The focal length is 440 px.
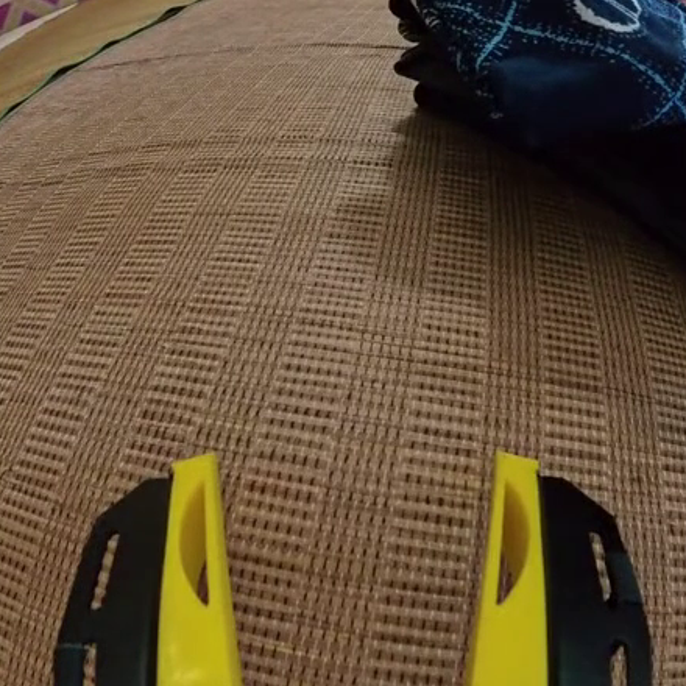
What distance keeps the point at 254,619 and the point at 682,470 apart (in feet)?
0.77

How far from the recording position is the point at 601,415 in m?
0.21

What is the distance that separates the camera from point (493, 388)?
224 millimetres

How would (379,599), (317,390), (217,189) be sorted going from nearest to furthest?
(379,599), (317,390), (217,189)

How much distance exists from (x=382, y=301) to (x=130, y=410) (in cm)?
15.6

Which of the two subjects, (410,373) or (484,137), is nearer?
(410,373)

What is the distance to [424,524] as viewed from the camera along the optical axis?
18.2 centimetres

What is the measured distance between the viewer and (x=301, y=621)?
0.522ft

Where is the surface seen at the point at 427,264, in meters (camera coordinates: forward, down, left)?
(0.283, -0.052, -0.054)

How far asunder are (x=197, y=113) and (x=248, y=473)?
0.41 metres

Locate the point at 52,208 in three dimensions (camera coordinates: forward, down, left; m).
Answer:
(0.361, -0.139, 0.267)

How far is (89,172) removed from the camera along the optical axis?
1.277 ft

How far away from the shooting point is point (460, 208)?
315 mm

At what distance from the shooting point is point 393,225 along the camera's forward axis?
1.001ft

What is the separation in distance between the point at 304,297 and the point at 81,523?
177mm

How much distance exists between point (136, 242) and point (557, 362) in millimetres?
299

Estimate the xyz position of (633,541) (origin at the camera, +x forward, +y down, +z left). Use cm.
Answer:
(17.0, 8.9, -14.3)

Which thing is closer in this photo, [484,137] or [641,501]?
[641,501]

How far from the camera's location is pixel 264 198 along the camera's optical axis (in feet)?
1.08

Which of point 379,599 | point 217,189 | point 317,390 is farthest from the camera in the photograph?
point 217,189

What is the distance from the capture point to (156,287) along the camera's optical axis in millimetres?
282

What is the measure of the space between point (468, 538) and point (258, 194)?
28.3cm
